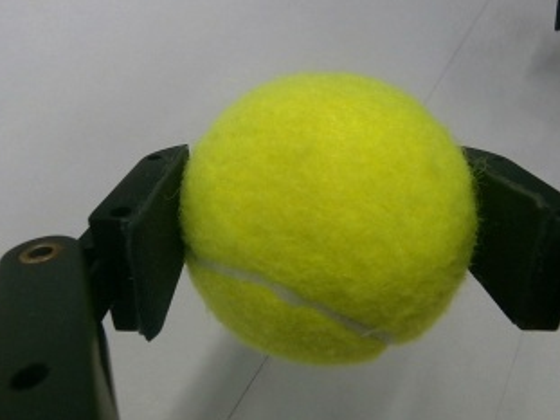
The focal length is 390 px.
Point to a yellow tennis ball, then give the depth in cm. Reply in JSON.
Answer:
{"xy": [328, 215], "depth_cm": 7.6}

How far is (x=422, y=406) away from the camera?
6.15 inches

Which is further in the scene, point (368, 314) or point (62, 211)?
point (62, 211)

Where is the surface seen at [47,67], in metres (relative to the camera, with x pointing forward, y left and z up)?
(0.214, 0.125, 0.077)

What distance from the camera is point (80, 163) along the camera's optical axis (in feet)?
0.623

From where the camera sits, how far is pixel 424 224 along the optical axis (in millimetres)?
79

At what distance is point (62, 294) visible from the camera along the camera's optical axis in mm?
65

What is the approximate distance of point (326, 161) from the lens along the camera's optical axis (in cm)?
7.7

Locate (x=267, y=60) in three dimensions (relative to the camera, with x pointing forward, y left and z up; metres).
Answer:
(0.231, 0.007, 0.088)

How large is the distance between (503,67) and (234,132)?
239 millimetres

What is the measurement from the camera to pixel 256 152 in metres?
0.082

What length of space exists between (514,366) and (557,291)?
0.112 m

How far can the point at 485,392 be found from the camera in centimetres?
16.1

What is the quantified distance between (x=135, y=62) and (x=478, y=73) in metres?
0.209

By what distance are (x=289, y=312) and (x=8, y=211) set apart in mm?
156

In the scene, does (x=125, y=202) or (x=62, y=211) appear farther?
(x=62, y=211)

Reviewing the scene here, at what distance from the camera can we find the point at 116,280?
0.080 meters
